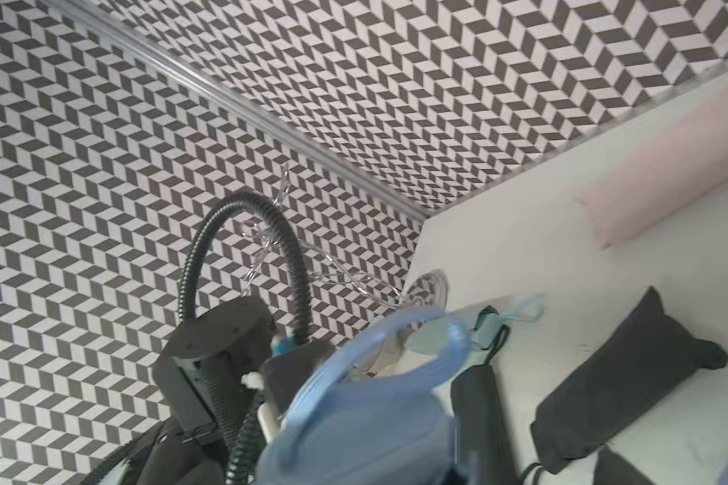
For it to be horizontally centred in the picture, the pink umbrella at [676, 165] would have to travel to the left.
To reach the horizontal middle of the picture, the black sleeve at [624, 393] must slide left.
